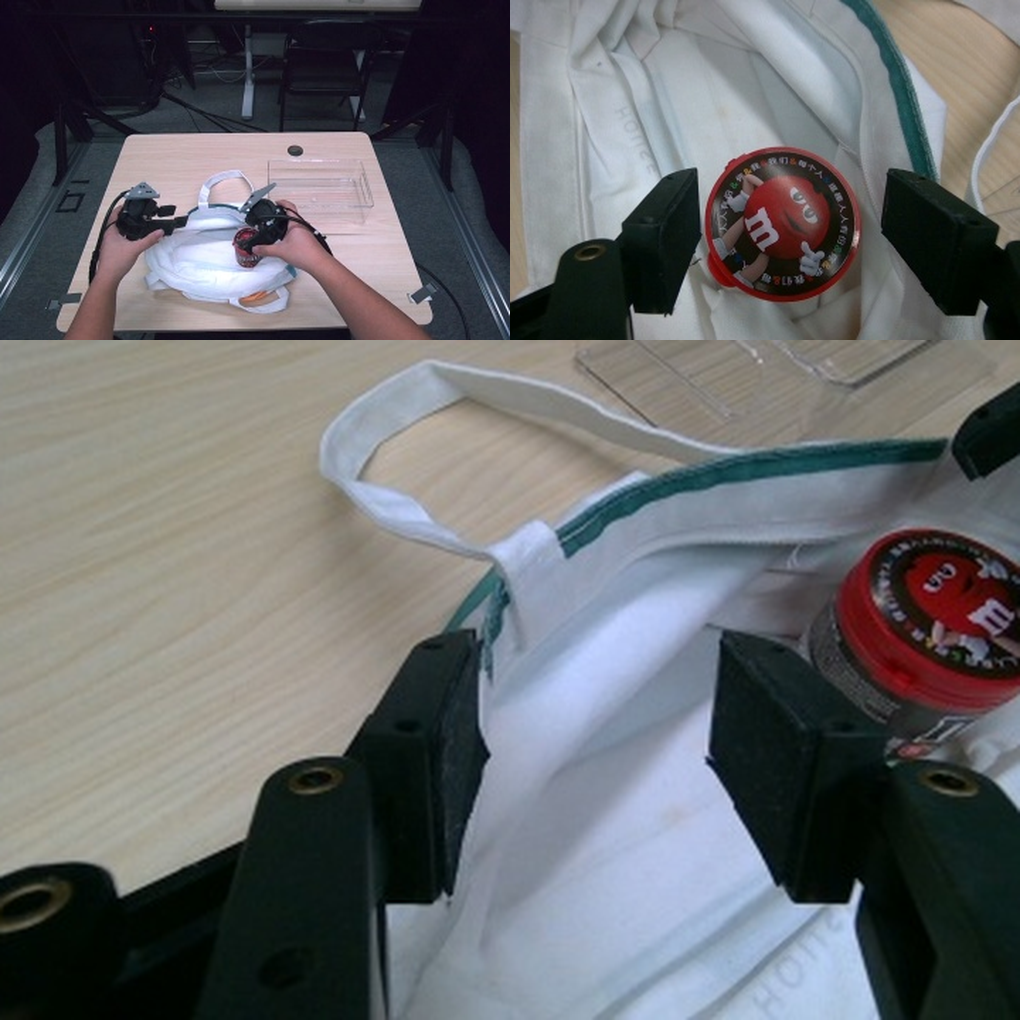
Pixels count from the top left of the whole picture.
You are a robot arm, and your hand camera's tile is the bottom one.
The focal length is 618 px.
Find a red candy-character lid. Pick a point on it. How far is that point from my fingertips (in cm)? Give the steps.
Where the fingertips would meet: at (613, 690), depth ≈ 11.2 cm
Red candy-character lid: at (936, 619), depth ≈ 19.0 cm
Forward = object depth - fingertip depth = 19.0 - 11.2 = 7.8 cm
Right of the fingertips ≈ 10.7 cm
Down from the fingertips ≈ -2.1 cm
Straight-line distance = √(forward² + right² + down²) = √(7.8² + 10.7² + (-2.1)²) = 13.4 cm
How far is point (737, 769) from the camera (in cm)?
10.0
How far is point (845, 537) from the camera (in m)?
0.230
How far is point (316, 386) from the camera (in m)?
0.317
